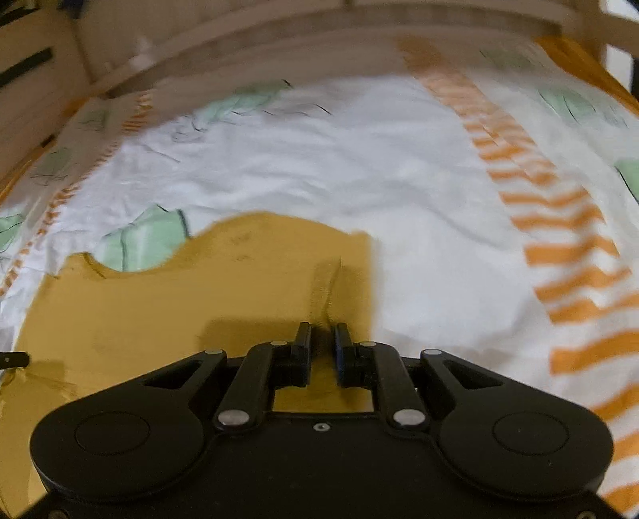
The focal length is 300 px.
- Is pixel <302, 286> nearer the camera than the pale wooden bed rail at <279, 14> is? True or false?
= True
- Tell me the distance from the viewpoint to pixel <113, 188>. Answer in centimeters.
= 40.0
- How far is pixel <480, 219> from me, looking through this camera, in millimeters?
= 182
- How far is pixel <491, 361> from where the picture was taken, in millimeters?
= 121
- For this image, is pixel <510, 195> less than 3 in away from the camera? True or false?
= False
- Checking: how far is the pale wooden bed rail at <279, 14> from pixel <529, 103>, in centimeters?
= 68.5
